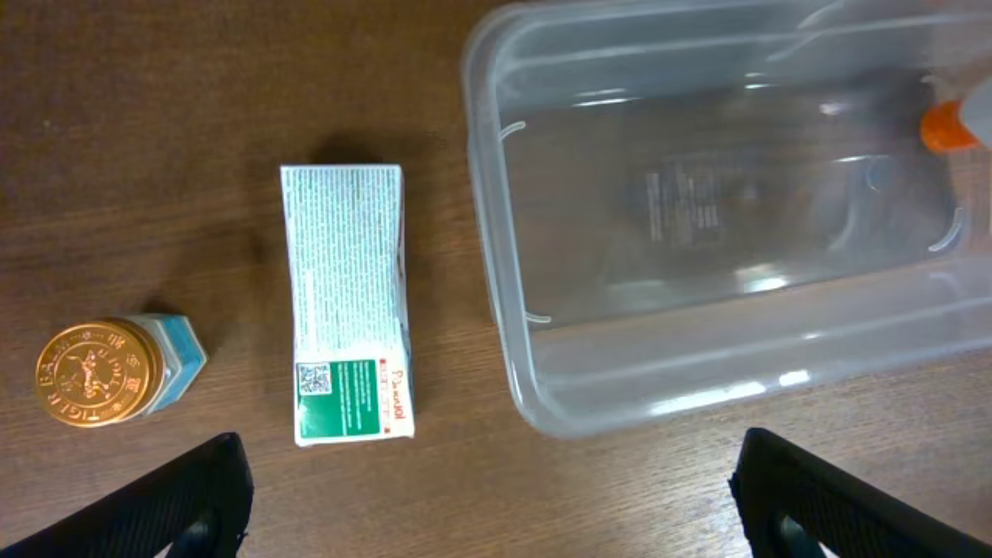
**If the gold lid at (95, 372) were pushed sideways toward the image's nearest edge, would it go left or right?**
Left.

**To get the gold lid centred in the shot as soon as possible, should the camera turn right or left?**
Left.

